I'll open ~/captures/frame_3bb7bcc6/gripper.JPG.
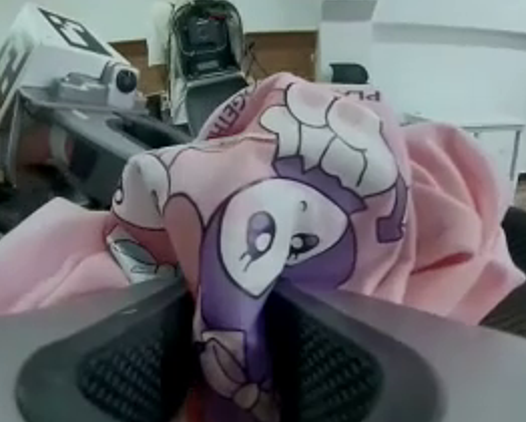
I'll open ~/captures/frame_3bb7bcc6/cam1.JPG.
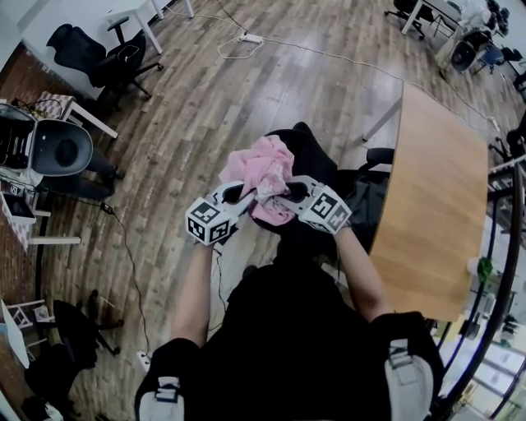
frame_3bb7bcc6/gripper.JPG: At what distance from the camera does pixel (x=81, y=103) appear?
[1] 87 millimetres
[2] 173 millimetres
2
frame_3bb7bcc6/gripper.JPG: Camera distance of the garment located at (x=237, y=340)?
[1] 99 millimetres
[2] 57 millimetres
1
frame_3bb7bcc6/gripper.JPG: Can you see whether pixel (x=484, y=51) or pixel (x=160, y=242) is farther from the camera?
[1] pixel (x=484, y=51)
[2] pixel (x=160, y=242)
1
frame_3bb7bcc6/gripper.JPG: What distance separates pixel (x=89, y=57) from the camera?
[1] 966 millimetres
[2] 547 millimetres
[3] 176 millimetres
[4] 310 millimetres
3
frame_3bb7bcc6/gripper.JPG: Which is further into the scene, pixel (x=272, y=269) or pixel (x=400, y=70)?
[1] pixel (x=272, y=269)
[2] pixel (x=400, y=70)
2
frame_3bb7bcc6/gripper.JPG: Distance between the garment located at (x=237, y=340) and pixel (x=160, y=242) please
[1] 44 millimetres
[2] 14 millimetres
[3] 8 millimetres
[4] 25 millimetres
1
